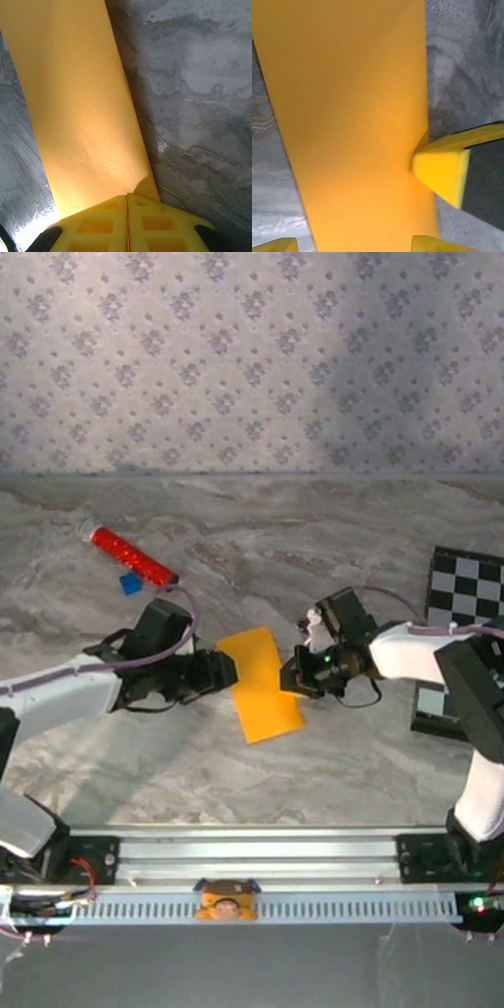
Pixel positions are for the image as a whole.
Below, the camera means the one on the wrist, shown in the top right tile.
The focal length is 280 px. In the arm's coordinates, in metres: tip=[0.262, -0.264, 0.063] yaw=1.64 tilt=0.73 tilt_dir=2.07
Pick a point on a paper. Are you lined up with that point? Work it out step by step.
Paper: pixel (345, 119)
Where the gripper would land if it went straight down: (287, 208)
Offset right in the image: about 0.034 m
Offset up in the image: about 0.041 m
Image right, in the arm's axes = (cos(yaw), sin(yaw)) = (cos(1.64), sin(1.64)) = (-0.069, 0.998)
Image up, in the arm's axes = (-sin(yaw), cos(yaw)) = (-0.998, -0.069)
Move = offset right * image right + offset up * image up = 0.034 * (-0.069, 0.998) + 0.041 * (-0.998, -0.069) = (-0.043, 0.031) m
Goal = tip + move = (0.262, -0.264) + (-0.043, 0.031) = (0.219, -0.233) m
Length of the move = sqrt((-0.043)^2 + 0.031^2) = 0.053 m
Lined up (within 0.02 m)? 0.053 >= 0.02, so no
